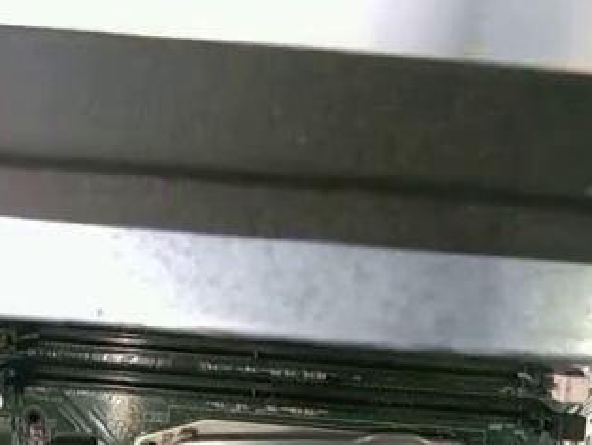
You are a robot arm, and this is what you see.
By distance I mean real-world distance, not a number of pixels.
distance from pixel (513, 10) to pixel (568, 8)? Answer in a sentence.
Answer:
Measured point to point, pixel (513, 10) and pixel (568, 8) are 0.6 inches apart.
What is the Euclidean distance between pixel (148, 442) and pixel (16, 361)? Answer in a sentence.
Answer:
Measured point to point, pixel (148, 442) and pixel (16, 361) are 1.6 inches apart.
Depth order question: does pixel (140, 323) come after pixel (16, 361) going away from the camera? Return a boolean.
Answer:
false
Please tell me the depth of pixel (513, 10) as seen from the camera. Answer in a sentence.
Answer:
The camera sees pixel (513, 10) at a depth of 8.7 inches.
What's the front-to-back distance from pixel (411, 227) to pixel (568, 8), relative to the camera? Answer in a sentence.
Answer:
How much farther pixel (568, 8) is than pixel (411, 227) from the camera: 6.7 inches.
